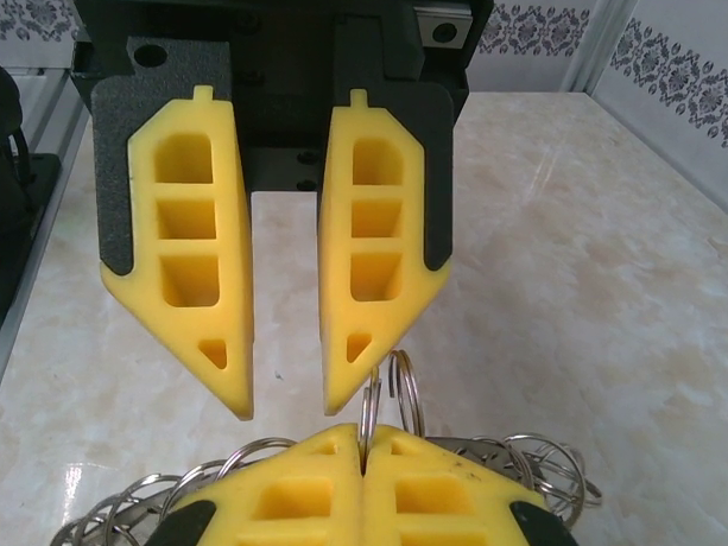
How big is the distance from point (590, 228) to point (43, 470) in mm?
502

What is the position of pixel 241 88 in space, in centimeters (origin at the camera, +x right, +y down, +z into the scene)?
(-3.0, -4.5, 11.4)

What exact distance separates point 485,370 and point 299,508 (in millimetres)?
295

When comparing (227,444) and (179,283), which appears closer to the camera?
(179,283)

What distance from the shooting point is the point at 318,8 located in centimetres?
9.8

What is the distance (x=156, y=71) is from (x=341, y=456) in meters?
0.080

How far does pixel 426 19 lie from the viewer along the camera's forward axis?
0.376ft

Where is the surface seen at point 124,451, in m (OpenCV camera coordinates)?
(-0.144, 0.107, 0.276)

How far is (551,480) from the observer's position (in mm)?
294

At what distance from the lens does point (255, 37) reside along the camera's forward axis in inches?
3.99

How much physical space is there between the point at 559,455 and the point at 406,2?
0.296m

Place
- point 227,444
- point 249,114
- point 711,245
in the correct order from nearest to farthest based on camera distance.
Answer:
point 249,114
point 227,444
point 711,245

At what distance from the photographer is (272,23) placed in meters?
0.099

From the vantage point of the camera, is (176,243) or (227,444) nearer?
(176,243)

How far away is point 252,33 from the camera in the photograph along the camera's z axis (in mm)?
101

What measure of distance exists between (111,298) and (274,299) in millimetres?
124

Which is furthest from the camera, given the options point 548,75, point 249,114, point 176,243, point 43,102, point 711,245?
point 548,75

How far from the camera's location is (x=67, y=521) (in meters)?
0.248

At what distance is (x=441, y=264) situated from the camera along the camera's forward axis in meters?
0.097

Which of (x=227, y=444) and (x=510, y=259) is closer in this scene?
(x=227, y=444)

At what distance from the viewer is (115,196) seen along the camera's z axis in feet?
0.285

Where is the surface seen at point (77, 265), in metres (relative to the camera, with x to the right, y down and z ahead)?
(-0.230, -0.006, 0.372)

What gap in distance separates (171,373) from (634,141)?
0.647 metres
